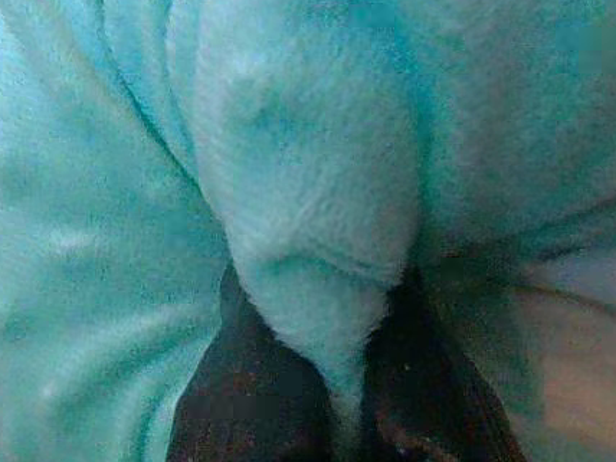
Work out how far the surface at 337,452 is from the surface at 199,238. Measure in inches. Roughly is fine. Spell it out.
two inches
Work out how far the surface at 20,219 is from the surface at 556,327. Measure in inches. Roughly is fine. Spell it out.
four inches
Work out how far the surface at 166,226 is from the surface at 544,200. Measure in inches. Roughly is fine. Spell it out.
two inches
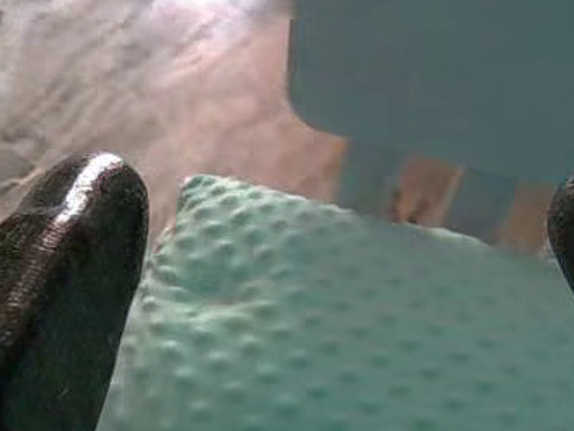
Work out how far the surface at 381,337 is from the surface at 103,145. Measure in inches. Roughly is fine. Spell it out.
thirty-two inches
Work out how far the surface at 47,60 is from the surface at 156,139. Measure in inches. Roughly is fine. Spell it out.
eleven inches
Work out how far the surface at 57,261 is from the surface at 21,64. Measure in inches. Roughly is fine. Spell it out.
forty-eight inches
